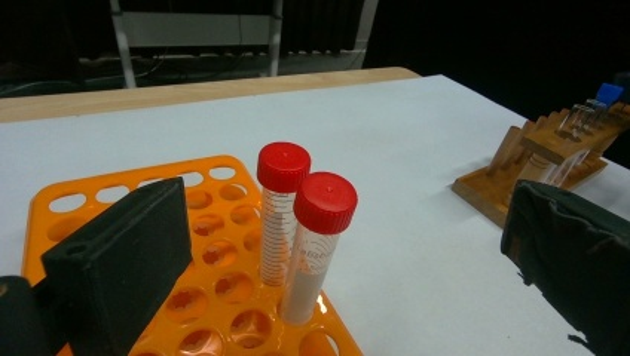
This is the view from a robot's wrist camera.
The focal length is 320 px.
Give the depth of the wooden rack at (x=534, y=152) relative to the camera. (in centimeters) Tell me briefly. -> From the viewpoint of this photo, the wooden rack at (x=534, y=152) is 26.2 centimeters away.
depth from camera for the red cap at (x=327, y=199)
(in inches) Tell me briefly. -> The red cap at (x=327, y=199) appears at a camera distance of 4.2 inches.
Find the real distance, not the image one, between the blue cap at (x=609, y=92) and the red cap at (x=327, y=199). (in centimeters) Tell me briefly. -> Straight-line distance, the blue cap at (x=609, y=92) to the red cap at (x=327, y=199): 33.9 centimeters.
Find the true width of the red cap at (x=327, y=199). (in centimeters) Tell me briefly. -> A gripper closing on the red cap at (x=327, y=199) needs an opening of about 1.9 centimeters.
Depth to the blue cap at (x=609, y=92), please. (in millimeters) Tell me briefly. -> The blue cap at (x=609, y=92) is at a depth of 295 millimeters.
